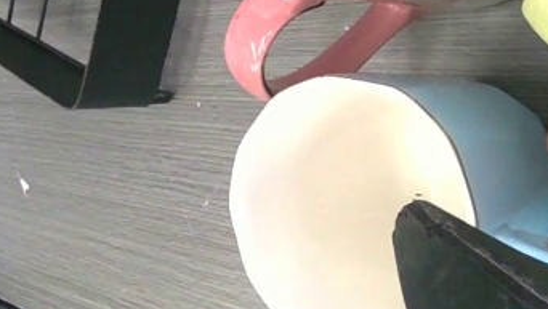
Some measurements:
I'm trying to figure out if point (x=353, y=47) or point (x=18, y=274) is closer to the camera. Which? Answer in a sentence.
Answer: Comparing point (x=353, y=47) and point (x=18, y=274), the smaller distance from the camera belongs to point (x=353, y=47).
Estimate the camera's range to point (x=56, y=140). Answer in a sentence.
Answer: The camera is separated from point (x=56, y=140) by 48.1 cm.
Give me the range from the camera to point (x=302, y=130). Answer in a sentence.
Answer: Judging by eye, point (x=302, y=130) is 22.1 cm from the camera.
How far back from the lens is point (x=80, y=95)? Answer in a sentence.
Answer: Relative to the camera, point (x=80, y=95) sits at a depth of 33.5 cm.
